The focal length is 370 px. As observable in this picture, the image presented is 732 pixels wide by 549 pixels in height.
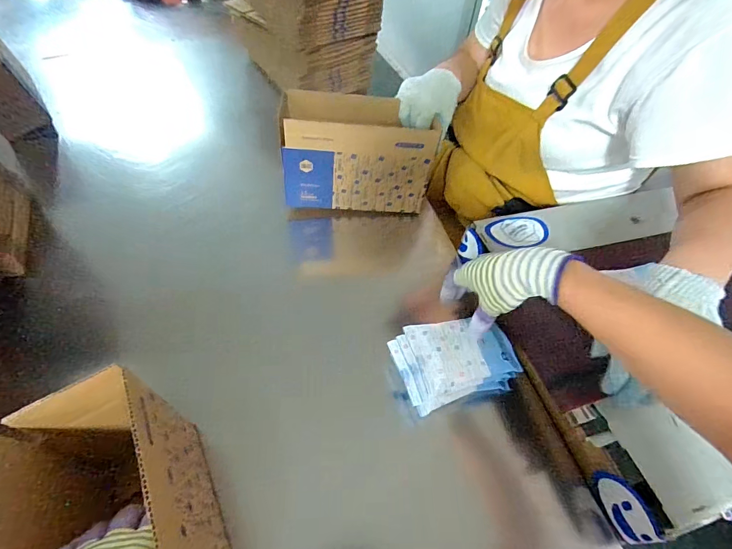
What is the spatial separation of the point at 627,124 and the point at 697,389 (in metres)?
0.384

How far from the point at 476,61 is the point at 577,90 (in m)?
0.273

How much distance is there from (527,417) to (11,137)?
1.102 metres

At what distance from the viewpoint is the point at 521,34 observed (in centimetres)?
59.9

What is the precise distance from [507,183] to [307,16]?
52.5 cm

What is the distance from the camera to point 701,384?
26.2cm

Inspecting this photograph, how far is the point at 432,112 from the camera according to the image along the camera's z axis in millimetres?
583

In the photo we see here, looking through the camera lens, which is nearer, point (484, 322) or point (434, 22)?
point (484, 322)

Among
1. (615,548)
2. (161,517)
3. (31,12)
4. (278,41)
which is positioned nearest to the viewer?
(161,517)

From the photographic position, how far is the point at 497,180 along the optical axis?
2.272 ft

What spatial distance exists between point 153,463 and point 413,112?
56.8cm

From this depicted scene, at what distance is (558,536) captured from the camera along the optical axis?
1.814 ft

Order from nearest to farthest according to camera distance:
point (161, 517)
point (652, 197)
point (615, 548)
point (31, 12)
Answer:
point (161, 517) → point (615, 548) → point (652, 197) → point (31, 12)

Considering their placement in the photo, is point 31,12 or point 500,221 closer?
point 500,221

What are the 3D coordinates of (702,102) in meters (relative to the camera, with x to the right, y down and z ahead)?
(0.397, -0.202, 0.439)

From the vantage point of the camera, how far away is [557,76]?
55.8 cm

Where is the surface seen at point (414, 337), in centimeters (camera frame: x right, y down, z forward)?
(6.0, 7.7, 46.0)

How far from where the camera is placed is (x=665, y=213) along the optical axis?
60.7 centimetres

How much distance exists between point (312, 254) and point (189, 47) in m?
1.613

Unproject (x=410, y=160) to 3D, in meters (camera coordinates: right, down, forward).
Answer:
(0.071, -0.183, 0.598)

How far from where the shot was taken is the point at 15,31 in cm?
159.5

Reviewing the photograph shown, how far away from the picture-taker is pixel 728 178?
0.461 m

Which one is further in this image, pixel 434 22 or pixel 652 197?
pixel 434 22
